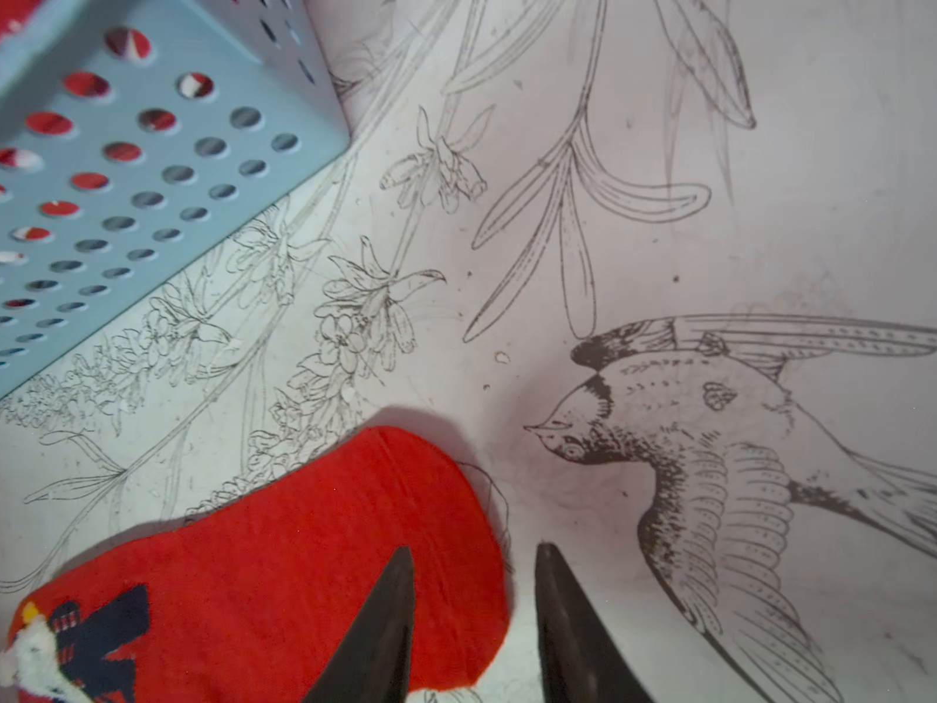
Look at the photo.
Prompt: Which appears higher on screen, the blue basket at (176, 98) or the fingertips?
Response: In the picture, the blue basket at (176, 98) appears higher than the fingertips.

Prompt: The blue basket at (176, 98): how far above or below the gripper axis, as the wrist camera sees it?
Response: Around 9.5 cm up, I think.

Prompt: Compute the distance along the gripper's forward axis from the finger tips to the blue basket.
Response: Estimated 5.5 cm.

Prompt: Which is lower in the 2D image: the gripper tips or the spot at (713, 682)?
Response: In the 2D image, the spot at (713, 682) appears lower than the gripper tips.

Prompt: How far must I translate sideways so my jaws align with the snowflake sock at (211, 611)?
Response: It's 10.6 cm left.

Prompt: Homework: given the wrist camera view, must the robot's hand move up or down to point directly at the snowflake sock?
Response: Move down in the image.

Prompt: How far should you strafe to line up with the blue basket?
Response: 7.8 cm left to line up with the blue basket.

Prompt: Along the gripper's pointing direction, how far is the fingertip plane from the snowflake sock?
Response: About 3.4 cm along the axis.

